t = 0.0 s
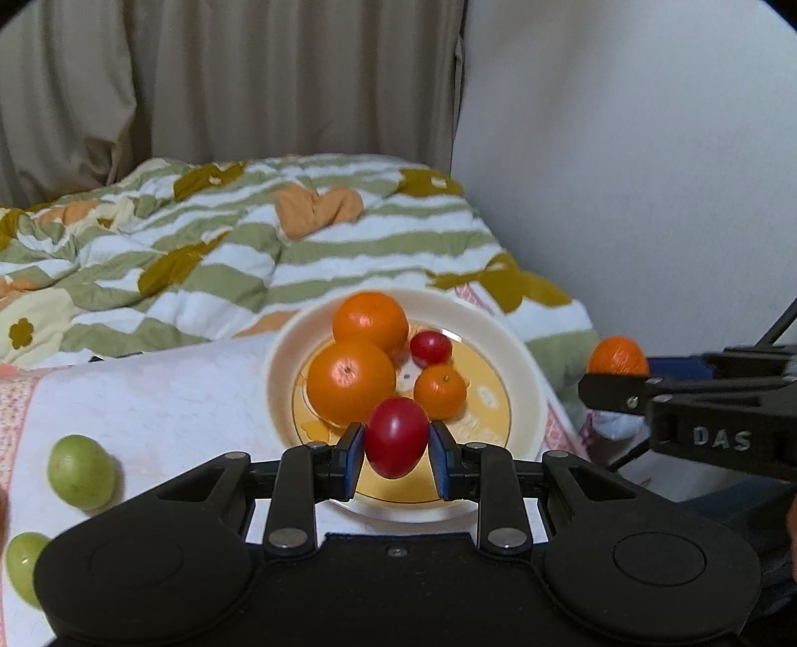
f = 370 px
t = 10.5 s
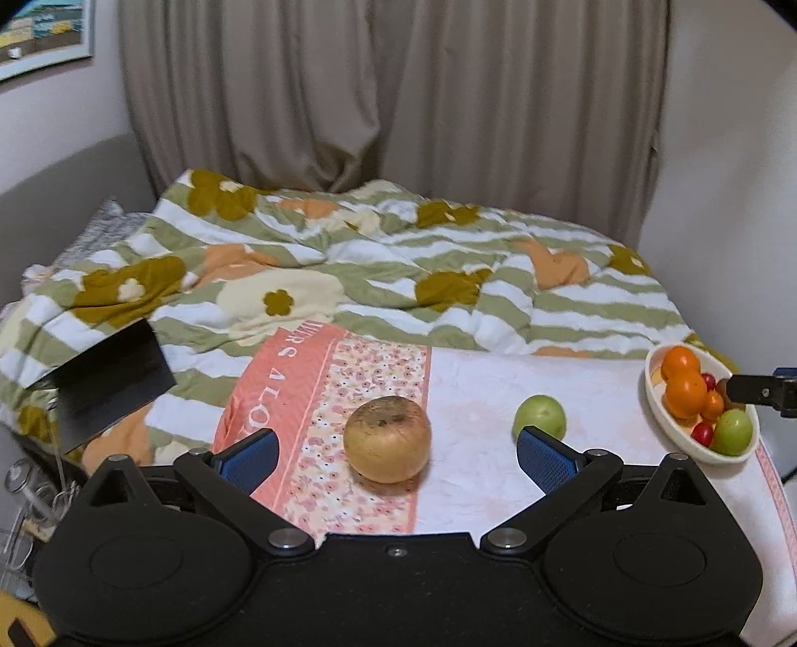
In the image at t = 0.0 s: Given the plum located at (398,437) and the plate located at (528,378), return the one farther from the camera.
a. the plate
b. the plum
a
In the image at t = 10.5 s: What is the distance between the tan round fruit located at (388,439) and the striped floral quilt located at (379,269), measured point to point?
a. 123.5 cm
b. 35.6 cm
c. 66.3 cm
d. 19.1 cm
c
